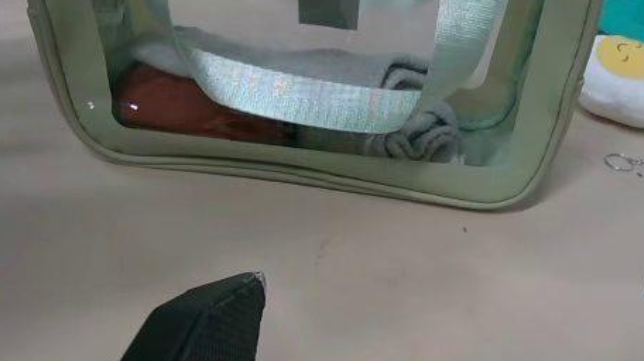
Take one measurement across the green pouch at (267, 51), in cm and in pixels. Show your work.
True size ≈ 24.7 cm
Endpoints: (40, 51), (589, 51)
Size in the image = 589 − 40 = 549 px
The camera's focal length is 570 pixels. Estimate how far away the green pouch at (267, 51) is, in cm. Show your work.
Distance from the camera = focal length × true size / size in the image = 570 × 24.7 / 549 = 25.6 cm
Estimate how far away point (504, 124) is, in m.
0.277
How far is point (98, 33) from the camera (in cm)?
25.7
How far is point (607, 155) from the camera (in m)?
0.363
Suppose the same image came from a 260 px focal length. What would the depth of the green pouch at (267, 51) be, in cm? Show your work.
Distance from the camera = focal length × true size / size in the image = 260 × 24.7 / 549 = 11.7 cm
